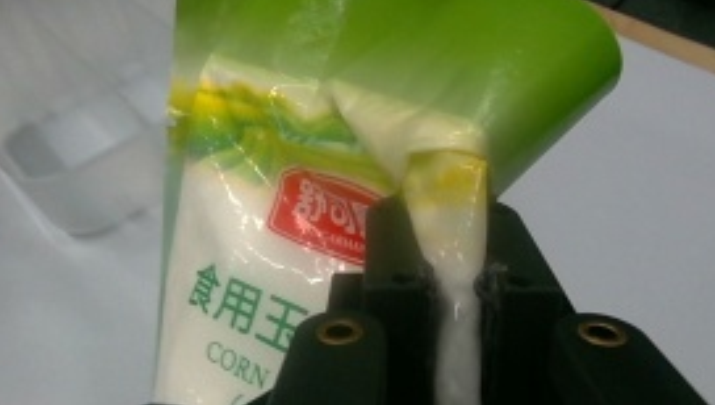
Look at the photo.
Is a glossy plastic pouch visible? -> yes
